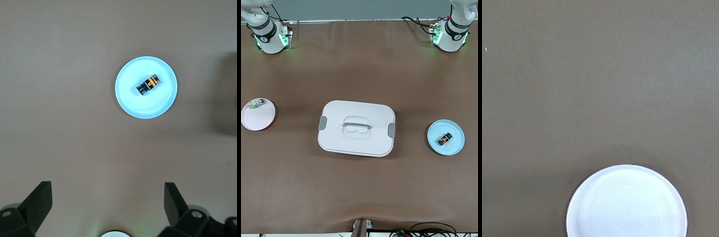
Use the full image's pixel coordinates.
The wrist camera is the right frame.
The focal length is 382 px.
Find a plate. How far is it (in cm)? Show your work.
Pixel: (616, 209)
Edges: (566, 223), (687, 223)
Size in the image = 687 - 566 = 121 px
True size: about 18.5 cm
Depth = focal length * true size / size in the image = 382 * 18.5 / 121 = 58.4 cm
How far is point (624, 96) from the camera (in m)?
0.572
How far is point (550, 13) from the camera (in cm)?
55.6
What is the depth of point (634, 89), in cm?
57.1
